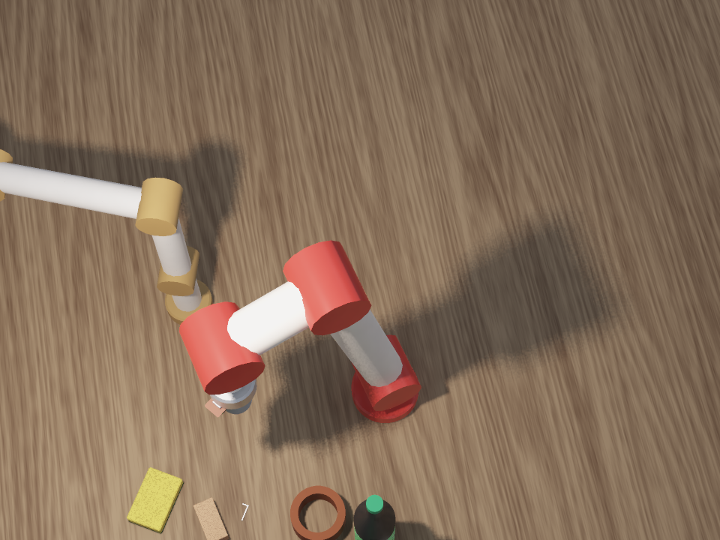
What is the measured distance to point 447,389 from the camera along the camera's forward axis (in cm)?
270.5

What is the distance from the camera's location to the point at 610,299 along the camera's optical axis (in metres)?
2.781

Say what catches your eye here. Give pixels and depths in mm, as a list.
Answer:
- sponge (155, 500): 2591 mm

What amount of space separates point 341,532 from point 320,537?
6.4 cm

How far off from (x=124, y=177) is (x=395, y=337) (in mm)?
743

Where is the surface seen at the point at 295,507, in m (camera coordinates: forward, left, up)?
(2.562, 0.124, -0.458)

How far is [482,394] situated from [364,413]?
0.808ft

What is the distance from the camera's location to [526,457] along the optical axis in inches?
104.19

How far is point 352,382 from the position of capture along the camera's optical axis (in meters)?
2.678

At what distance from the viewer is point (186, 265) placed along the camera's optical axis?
8.398 feet

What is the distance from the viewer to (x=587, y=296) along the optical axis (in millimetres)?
2784

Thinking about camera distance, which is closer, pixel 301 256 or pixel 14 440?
pixel 301 256

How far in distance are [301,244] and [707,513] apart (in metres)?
0.995

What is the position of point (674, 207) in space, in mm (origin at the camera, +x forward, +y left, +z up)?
(2866, -679, 135)

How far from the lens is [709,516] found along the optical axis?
8.514ft

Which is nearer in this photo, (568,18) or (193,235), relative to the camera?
(193,235)

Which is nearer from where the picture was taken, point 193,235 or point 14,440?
point 14,440

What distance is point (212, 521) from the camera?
101.18 inches
